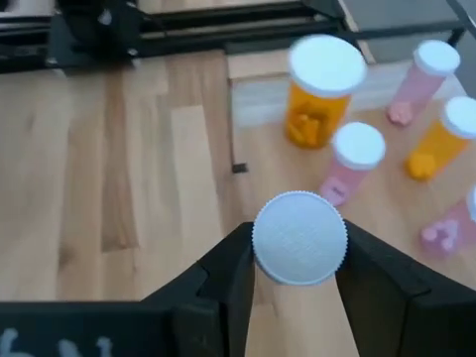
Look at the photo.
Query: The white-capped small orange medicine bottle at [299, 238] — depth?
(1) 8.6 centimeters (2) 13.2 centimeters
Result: 1
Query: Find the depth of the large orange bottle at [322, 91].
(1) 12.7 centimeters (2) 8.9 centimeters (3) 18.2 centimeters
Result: 3
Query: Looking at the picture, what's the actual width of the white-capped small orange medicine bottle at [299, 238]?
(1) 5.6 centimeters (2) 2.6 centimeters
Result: 2
